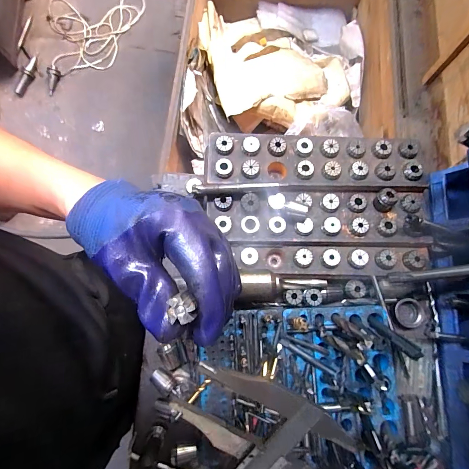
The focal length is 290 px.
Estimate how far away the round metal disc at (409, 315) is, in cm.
50.4
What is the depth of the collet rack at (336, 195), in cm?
50.0
